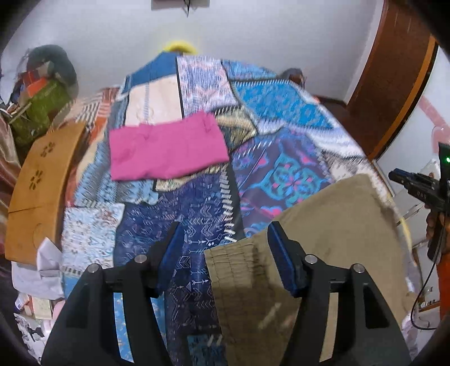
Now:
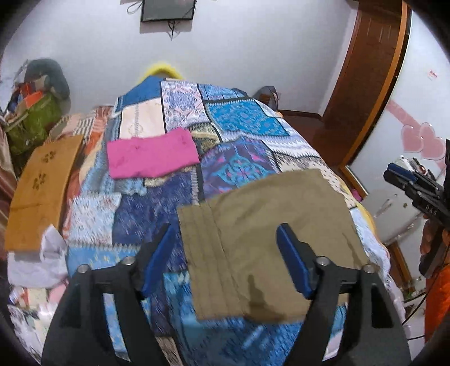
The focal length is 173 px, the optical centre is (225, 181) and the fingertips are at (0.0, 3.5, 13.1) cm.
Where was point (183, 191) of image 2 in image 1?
[209, 208]
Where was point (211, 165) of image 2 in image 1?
[248, 167]
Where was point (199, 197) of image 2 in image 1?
[235, 222]
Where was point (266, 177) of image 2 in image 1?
[322, 189]
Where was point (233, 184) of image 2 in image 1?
[281, 200]
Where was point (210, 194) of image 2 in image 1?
[251, 216]
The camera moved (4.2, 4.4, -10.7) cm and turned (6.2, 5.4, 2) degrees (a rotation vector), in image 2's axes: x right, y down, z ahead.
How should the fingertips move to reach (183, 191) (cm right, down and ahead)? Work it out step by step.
Match in image 1: (209, 208)
Lens distortion: small
With the camera's turn undone = (209, 208) rotated by (-6.2, -5.4, -2) degrees = (193, 229)
Disparity in y = 229 - 191 = 38 px
Pixels from centre = 229 - 181 = 48 px
Depth = (focal length × move down - pixels from centre × move ahead) / disparity = (173 × 4.4 - 48 × (-10.7)) / 38 = (761.2 - (-513.6)) / 38 = 1274.8 / 38 = 33.5 cm
Right of the camera ≈ -8.4 cm
Down from the camera ≈ 2.1 cm
From the fingertips = (right, down, depth) - fingertips = (-8.4, 2.1, 33.5) - (0.0, 3.5, 13.1) = (-8.4, -1.4, 20.4) cm
Between the fingers? no
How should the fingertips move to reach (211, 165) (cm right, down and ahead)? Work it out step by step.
Match in image 1: (248, 167)
Lens distortion: small
With the camera's turn undone = (248, 167) rotated by (-6.2, -5.4, -2) degrees = (231, 185)
Disparity in x = 231 - 211 = 20 px
Pixels from centre = 231 - 225 = 6 px
Depth = (focal length × move right - pixels from centre × move ahead) / disparity = (173 × 4.2 - 6 × (-10.7)) / 20 = (726.6 - (-64.2)) / 20 = 790.8 / 20 = 39.5 cm
Right of the camera = (x - centre x) × depth / focal length = (211 - 225) × 39.5 / 173 = -3.2 cm
Down from the camera = (y - centre y) × depth / focal length = (165 - 181) × 39.5 / 173 = -3.7 cm
From the fingertips = (right, down, depth) - fingertips = (-3.2, -3.7, 39.5) - (0.0, 3.5, 13.1) = (-3.2, -7.2, 26.4) cm
Between the fingers? no
